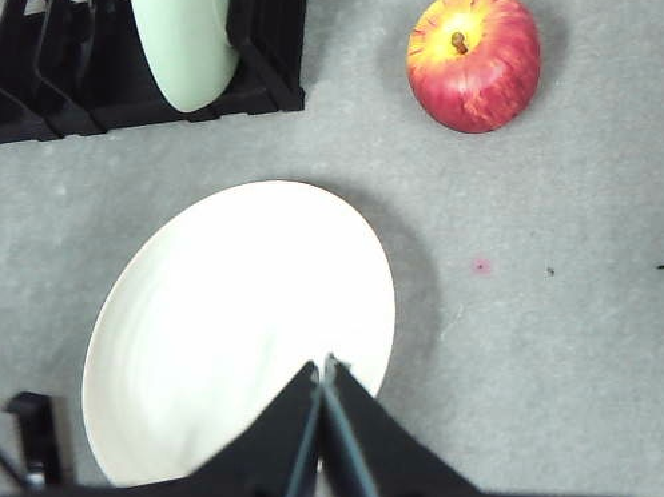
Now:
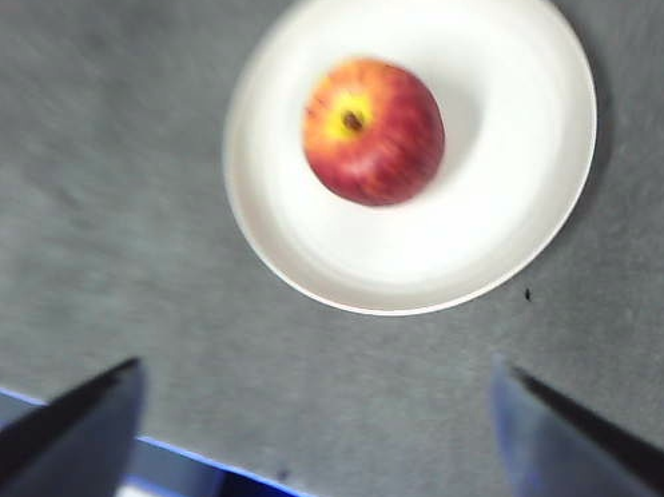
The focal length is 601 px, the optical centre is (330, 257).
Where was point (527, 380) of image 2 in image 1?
on the gripper
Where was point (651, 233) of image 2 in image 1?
[478, 416]
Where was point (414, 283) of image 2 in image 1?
hidden
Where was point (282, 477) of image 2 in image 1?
out of view
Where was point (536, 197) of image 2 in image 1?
[376, 391]
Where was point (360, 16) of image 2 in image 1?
[206, 236]
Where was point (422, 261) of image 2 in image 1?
hidden
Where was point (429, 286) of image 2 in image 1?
hidden
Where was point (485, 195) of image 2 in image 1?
hidden
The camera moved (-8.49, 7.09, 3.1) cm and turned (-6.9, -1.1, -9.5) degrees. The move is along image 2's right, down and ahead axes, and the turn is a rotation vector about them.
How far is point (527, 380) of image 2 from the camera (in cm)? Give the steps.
In image 1: it moves with the camera, so can't triangulate
Depth by eye ≈ 12.1 cm
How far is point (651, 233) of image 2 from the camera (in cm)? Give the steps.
In image 1: (478, 416)
Lens distortion: small
Corrected for the turn = (478, 416) rotated by (6.9, 1.1, 9.5) degrees = (464, 364)
Disparity in x = 464 - 651 = -187 px
Pixels from centre = 464 - 330 = 134 px
Depth = (focal length × move right - pixels from centre × move ahead) / disparity = (601 × (-8.49) - 134 × 3.1) / (-187) = (-5102.49 - 415.4) / (-187) = -5517.89 / (-187) = 29.5 cm
